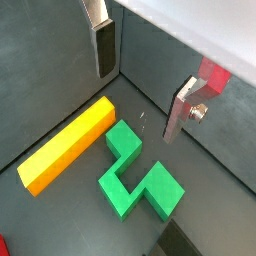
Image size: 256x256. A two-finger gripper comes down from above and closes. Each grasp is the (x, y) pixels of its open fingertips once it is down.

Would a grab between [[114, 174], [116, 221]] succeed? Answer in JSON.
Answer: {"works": false, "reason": "finger_hits_object"}

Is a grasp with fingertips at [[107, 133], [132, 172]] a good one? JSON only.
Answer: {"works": true}

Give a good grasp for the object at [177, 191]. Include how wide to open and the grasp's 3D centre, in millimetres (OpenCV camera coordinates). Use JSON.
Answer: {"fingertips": [[104, 209], [126, 184]], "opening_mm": 50, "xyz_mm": [-16, 92, 282]}

